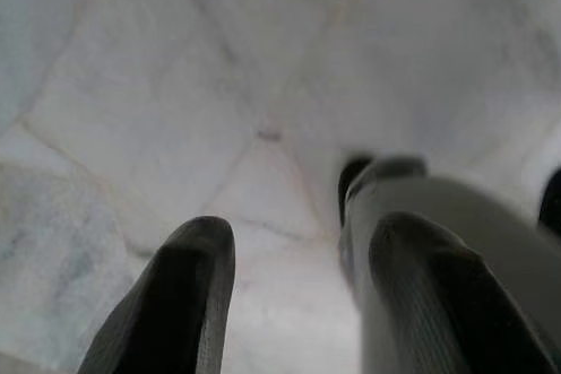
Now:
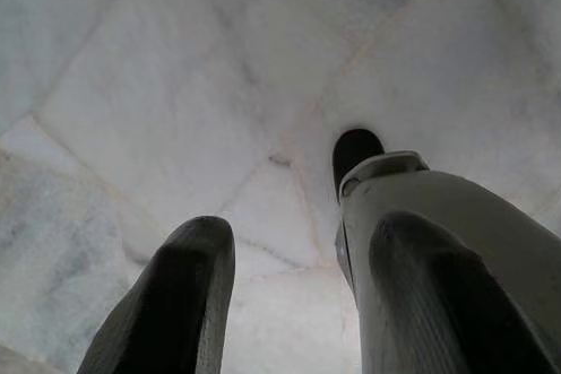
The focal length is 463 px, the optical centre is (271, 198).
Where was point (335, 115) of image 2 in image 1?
[319, 83]
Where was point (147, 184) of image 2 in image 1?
[141, 176]
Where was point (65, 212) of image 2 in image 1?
[62, 215]
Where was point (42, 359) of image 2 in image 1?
[54, 366]
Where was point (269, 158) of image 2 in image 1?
[259, 135]
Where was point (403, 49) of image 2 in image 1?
[378, 10]
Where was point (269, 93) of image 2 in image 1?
[251, 69]
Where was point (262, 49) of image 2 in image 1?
[240, 26]
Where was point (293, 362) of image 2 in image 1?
[306, 337]
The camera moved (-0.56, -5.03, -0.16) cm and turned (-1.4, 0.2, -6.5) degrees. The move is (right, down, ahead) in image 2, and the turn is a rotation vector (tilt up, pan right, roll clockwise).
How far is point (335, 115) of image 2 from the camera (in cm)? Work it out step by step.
Same point in image 1: (319, 83)
Lens distortion: small
Without the rotation = (319, 83) rotated by (1.4, -0.2, 6.5) degrees = (331, 77)
Parallax in y = 77 − 115 = -38 px
Pixels from centre = 77 − 198 = -121 px
Depth = (focal length × move down − pixels from centre × move ahead) / parallax = (463 × (-5.03) − (-121) × (-0.16)) / (-38) = (-2328.89 − 19.36) / (-38) = -2348.25 / (-38) = 61.8 cm
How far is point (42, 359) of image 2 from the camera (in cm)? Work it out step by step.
Same point in image 1: (54, 366)
Lens distortion: small
Without the rotation = (54, 366) rotated by (1.4, -0.2, 6.5) degrees = (37, 328)
Parallax in y = 328 − 359 = -31 px
Pixels from centre = 328 − 198 = 130 px
Depth = (focal length × move down − pixels from centre × move ahead) / parallax = (463 × (-5.03) − 130 × (-0.16)) / (-31) = (-2328.89 − (-20.8)) / (-31) = -2308.09 / (-31) = 74.5 cm
